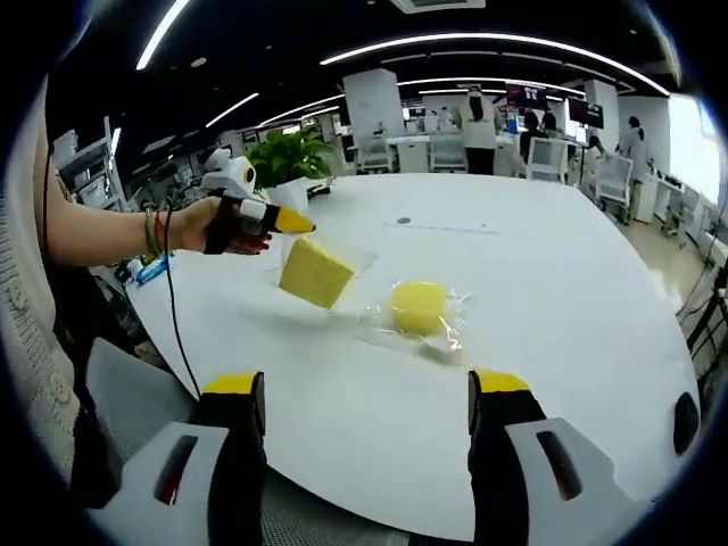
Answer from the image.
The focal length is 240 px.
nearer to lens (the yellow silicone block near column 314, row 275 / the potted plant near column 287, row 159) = The yellow silicone block.
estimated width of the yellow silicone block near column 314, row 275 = 7.9 cm.
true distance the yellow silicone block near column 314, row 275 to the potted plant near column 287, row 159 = 60.3 cm.
